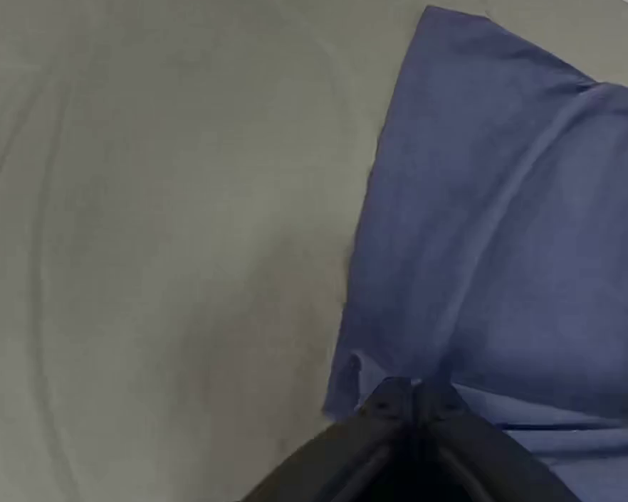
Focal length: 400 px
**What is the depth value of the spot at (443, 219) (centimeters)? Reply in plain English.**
Depth: 22.8 centimetres.

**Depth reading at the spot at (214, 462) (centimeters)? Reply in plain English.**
Estimated at 16.4 centimetres.

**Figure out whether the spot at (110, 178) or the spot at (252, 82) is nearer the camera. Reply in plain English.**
The nearer one is the spot at (110, 178).

